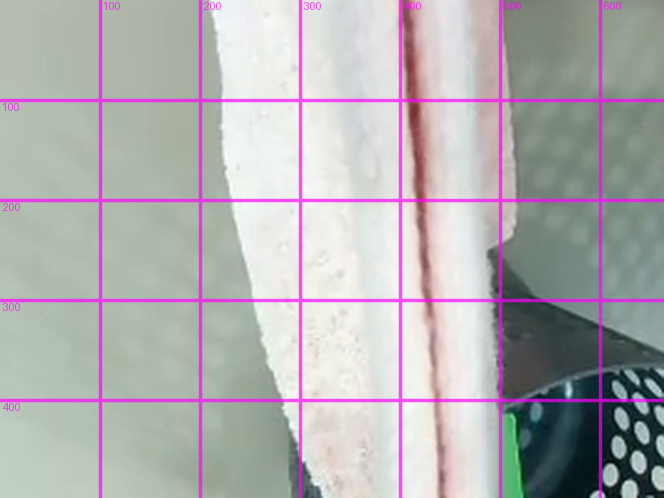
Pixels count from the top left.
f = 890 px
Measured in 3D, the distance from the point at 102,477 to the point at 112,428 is 34 mm.
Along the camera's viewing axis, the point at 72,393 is 489 mm out.
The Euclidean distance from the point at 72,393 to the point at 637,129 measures 366 mm.
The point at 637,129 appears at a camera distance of 511 mm.
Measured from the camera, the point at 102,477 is 506 mm away.
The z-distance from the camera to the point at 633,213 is 526 mm.
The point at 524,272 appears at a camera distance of 522 mm.
